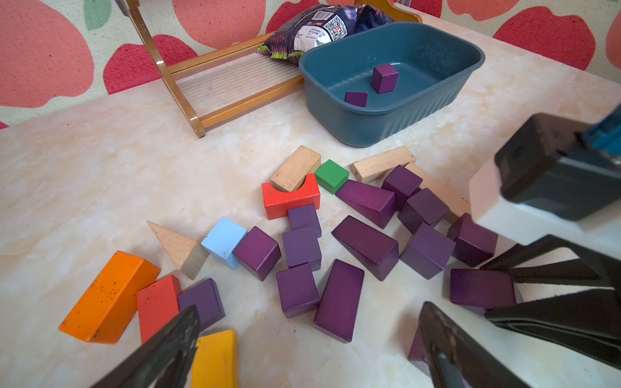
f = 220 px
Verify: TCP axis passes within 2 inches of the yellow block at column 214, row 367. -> no
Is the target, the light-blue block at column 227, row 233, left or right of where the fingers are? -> left
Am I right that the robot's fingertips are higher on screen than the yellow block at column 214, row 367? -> yes
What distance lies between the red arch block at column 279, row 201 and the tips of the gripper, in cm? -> approx. 13.2 centimeters
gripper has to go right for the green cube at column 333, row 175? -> yes
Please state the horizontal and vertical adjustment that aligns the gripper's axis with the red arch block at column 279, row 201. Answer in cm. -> left 2.7 centimeters / down 2.0 centimeters
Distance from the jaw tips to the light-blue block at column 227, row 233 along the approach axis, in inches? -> approx. 3.8 inches
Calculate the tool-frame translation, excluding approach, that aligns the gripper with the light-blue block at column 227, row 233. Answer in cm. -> left 7.1 centimeters / down 3.4 centimeters
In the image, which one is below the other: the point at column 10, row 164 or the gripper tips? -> the gripper tips
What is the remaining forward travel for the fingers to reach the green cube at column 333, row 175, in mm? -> approx. 167 millimeters
